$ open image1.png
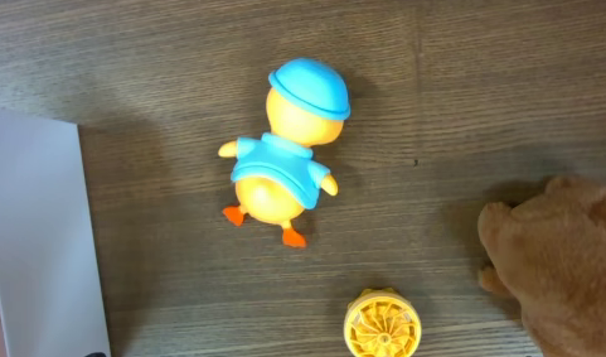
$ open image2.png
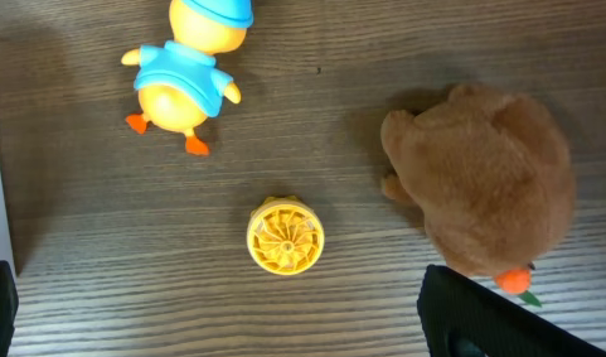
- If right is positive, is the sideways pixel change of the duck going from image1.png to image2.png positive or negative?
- Negative
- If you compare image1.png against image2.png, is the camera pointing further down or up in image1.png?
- Up
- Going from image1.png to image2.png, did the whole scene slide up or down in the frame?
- Up
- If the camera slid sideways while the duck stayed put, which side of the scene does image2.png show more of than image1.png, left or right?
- Right
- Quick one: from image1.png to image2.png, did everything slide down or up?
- Up
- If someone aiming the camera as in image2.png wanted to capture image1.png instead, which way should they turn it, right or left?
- Left
